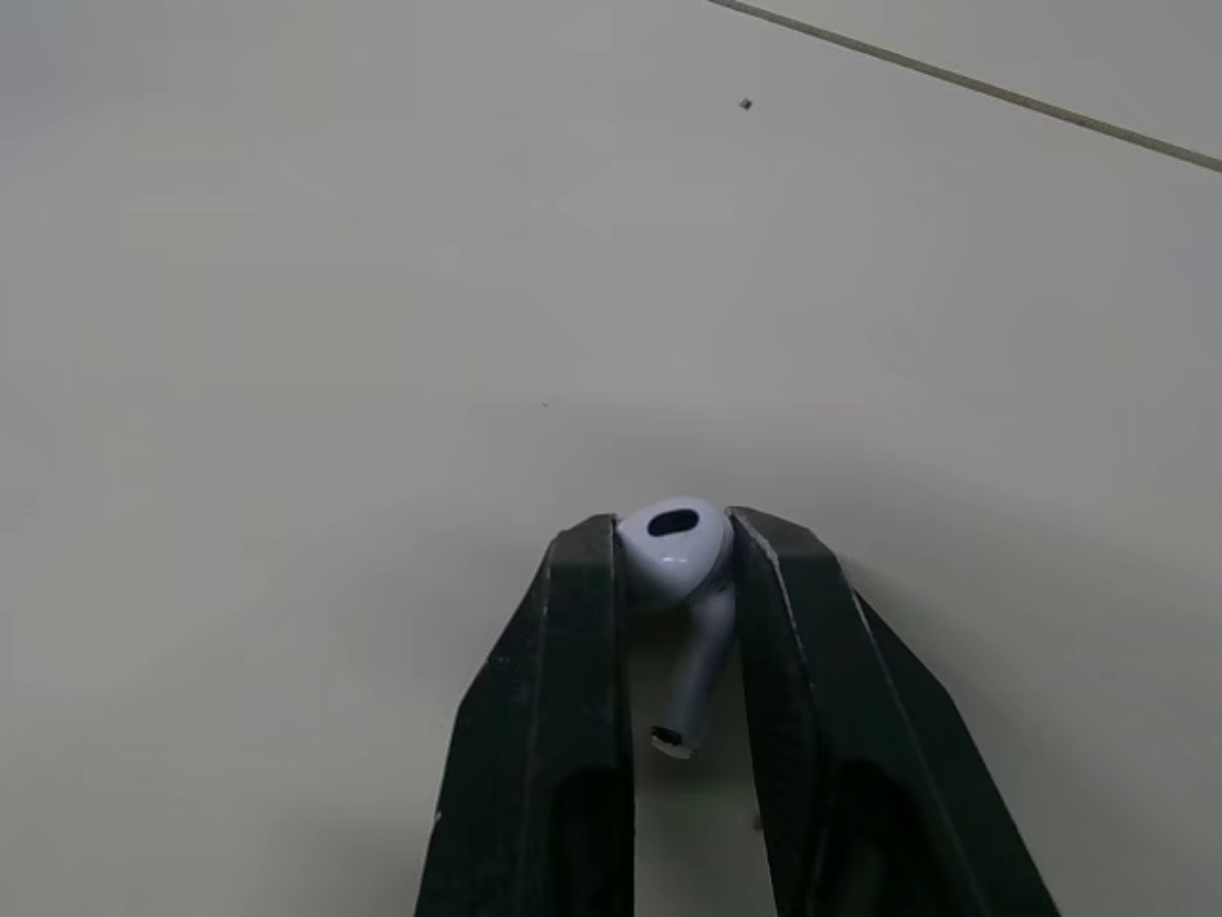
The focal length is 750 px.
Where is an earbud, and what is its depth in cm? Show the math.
Position in the image: (676, 543)
Endpoints: (669, 499), (707, 719)
Apparent size = sqrt((707 - 669)^2 + (719 - 499)^2) = 223 px
Physical size: about 2.6 cm
Distance = focal length * physical size / apparent size = 750 * 2.6 / 223 = 8.7 cm
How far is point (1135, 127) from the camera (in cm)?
13.0
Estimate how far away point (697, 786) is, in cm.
8.5
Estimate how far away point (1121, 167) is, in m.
0.127
